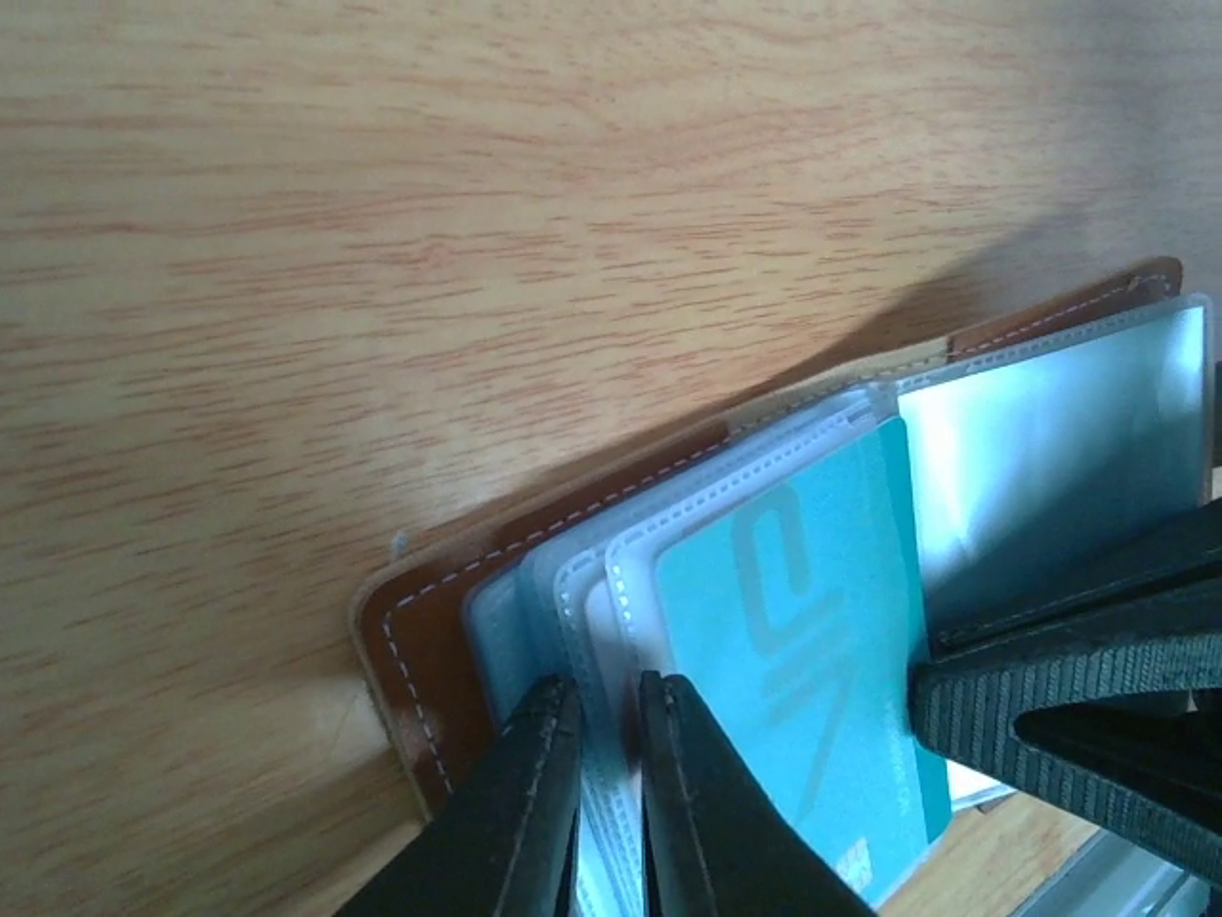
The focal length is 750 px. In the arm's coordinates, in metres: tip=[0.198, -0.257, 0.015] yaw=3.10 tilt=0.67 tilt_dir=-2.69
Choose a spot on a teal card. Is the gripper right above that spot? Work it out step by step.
Teal card: at (791, 597)
Going straight down, the gripper lands at: (610, 718)
Error right in the image ≈ 0.030 m
Error up in the image ≈ 0.011 m
Image right, in the arm's axes = (cos(yaw), sin(yaw)) = (cos(3.10), sin(3.10)) = (-0.999, 0.042)
Image up, in the arm's axes = (-sin(yaw), cos(yaw)) = (-0.042, -0.999)
Move = error right * image right + error up * image up = 0.030 * (-0.999, 0.042) + 0.011 * (-0.042, -0.999) = (-0.030, -0.010) m
New position = tip + move = (0.198, -0.257) + (-0.030, -0.010) = (0.168, -0.267) m
Distance to move = sqrt((-0.030)^2 + (-0.010)^2) = 0.032 m
Lined up (within 0.02 m)? 0.032 >= 0.02, so no
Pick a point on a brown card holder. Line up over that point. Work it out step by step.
Brown card holder: at (409, 631)
Going straight down, the gripper lands at: (610, 718)
Error right in the image ≈ -0.024 m
Error up in the image ≈ 0.014 m
Image right, in the arm's axes = (cos(yaw), sin(yaw)) = (cos(3.10), sin(3.10)) = (-0.999, 0.042)
Image up, in the arm's axes = (-sin(yaw), cos(yaw)) = (-0.042, -0.999)
Move = error right * image right + error up * image up = -0.024 * (-0.999, 0.042) + 0.014 * (-0.042, -0.999) = (0.023, -0.015) m
New position = tip + move = (0.198, -0.257) + (0.023, -0.015) = (0.221, -0.272) m
Distance to move = sqrt(0.023^2 + (-0.015)^2) = 0.027 m
Lined up before moving (within 0.02 m)? 0.027 >= 0.02, so no
